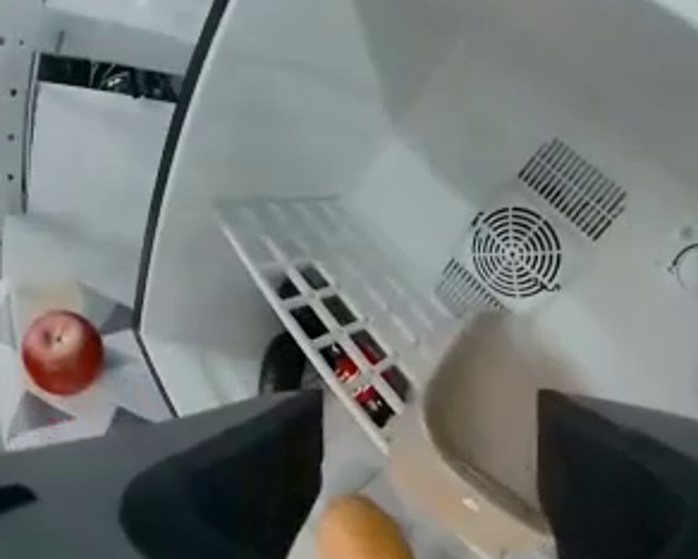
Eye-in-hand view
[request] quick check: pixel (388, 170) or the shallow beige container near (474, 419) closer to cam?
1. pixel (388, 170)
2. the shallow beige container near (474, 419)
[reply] 2. the shallow beige container near (474, 419)
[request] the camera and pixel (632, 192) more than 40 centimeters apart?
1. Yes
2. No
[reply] 2. No
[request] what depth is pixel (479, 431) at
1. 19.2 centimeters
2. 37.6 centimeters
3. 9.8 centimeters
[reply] 1. 19.2 centimeters
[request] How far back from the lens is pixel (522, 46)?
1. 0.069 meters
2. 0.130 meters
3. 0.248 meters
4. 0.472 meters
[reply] 3. 0.248 meters
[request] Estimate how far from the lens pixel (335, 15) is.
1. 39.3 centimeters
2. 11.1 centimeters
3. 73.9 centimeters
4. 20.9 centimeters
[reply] 4. 20.9 centimeters
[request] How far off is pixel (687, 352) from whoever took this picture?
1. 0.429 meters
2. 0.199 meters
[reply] 2. 0.199 meters
